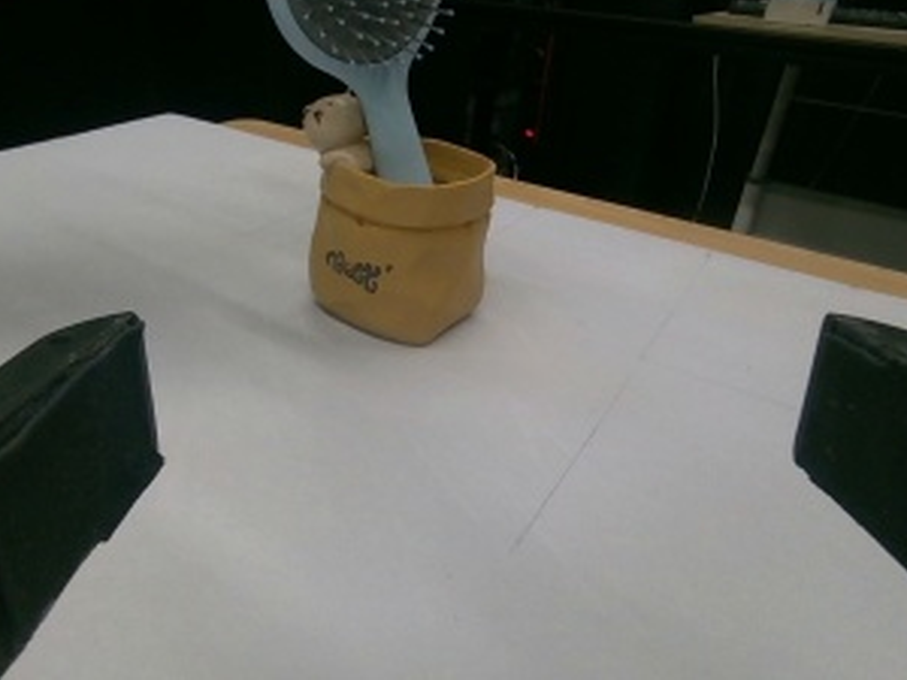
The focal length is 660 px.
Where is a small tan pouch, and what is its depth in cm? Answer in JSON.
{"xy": [400, 234], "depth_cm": 27.2}
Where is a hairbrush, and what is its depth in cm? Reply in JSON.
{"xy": [355, 4], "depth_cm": 23.9}
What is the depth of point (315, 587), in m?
0.187
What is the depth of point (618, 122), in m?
1.710
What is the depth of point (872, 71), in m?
0.907
